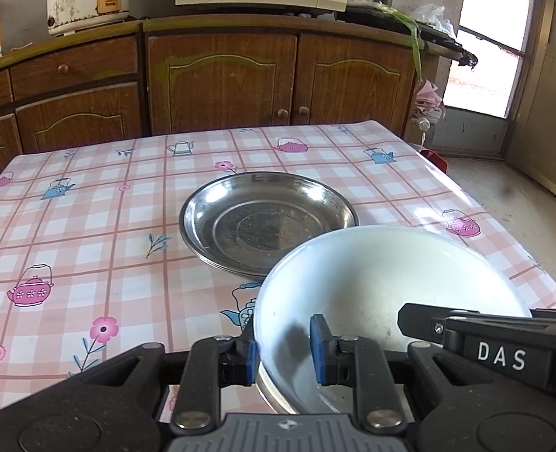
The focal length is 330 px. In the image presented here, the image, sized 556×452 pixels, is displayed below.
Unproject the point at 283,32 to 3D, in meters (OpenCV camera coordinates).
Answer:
(0.008, -0.467, 0.685)

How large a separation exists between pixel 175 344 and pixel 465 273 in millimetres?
235

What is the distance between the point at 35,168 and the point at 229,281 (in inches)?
19.37

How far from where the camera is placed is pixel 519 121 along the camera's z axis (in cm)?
169.2

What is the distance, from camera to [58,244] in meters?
0.349

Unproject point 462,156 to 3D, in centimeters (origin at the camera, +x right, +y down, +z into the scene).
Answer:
(116.9, -46.5, 181.2)

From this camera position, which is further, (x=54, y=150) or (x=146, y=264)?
(x=54, y=150)

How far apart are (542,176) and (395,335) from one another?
7.388 feet

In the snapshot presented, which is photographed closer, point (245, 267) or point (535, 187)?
point (245, 267)

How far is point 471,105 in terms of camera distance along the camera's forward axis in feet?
5.488

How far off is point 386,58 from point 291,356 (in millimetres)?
868

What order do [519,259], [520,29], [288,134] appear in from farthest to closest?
[520,29] > [288,134] > [519,259]

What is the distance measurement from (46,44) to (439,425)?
90.4 cm

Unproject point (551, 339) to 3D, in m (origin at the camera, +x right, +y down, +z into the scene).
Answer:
(0.070, 0.028, 0.058)

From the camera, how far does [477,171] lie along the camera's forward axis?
166.4cm

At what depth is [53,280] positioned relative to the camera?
304mm

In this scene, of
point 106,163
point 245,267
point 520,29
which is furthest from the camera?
point 520,29

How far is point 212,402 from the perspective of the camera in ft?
0.211

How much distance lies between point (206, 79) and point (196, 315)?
2.022 ft

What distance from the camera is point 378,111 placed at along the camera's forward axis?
86.7cm

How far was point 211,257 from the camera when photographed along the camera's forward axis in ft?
1.026

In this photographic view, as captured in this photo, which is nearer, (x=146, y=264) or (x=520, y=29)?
(x=146, y=264)

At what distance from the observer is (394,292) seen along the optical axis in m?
0.170
